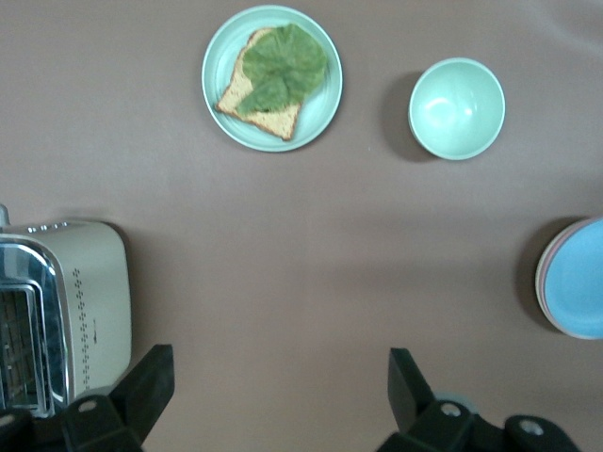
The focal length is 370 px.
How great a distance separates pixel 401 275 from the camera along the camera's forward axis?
1.905 ft

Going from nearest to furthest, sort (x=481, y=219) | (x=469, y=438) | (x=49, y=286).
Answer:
(x=469, y=438), (x=49, y=286), (x=481, y=219)

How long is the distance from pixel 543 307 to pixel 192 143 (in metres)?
0.598

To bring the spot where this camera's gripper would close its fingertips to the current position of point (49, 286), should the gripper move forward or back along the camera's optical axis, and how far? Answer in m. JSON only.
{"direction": "forward", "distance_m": 0.226}

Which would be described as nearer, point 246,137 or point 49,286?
point 49,286

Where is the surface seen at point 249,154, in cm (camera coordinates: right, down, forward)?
(-8.3, -11.3, 55.1)

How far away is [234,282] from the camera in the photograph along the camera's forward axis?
574 millimetres

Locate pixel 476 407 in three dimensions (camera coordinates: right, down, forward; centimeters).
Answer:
(29.0, 30.0, 61.2)

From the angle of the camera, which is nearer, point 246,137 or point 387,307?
point 246,137

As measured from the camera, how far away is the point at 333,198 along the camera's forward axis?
56.3 cm

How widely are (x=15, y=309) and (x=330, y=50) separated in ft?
1.697

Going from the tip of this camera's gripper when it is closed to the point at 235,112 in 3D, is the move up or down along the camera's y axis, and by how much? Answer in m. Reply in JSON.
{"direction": "up", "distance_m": 0.229}

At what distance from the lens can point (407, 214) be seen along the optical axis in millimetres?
569

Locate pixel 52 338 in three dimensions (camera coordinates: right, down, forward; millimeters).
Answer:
(-279, 120, 400)

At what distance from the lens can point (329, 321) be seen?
58.6 cm

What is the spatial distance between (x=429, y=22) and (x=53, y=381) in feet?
2.242

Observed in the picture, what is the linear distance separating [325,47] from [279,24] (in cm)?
7.3

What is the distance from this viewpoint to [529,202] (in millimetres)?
573

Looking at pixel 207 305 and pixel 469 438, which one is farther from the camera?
pixel 207 305

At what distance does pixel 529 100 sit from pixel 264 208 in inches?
17.25

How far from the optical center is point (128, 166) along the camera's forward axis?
0.547 metres

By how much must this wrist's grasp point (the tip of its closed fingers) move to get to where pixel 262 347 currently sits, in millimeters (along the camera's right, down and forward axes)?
(-57, 128, 424)

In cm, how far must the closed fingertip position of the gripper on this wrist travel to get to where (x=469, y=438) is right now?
8.7

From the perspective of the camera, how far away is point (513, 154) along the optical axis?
56.3cm

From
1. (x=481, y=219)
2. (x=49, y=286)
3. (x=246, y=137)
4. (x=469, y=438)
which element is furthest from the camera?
(x=481, y=219)

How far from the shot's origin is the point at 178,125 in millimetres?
543

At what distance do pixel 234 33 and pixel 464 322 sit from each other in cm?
56.9
